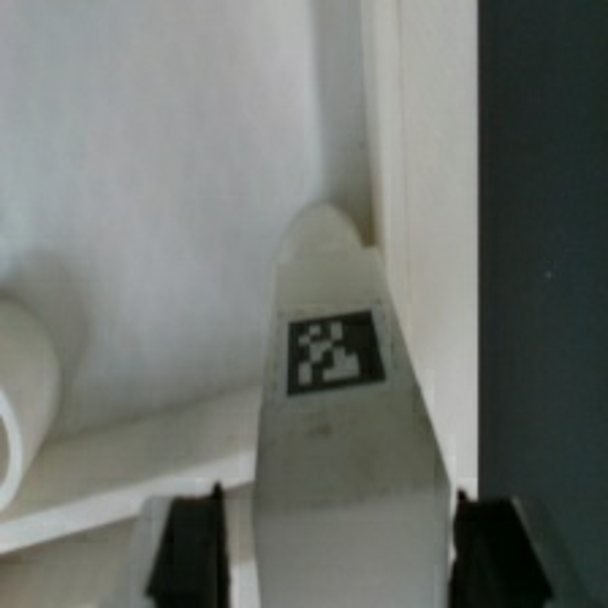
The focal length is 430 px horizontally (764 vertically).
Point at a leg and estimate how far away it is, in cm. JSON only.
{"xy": [332, 354], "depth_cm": 9.4}
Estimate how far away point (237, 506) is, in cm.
17.0
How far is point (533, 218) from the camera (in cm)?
16.0
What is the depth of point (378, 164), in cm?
12.7
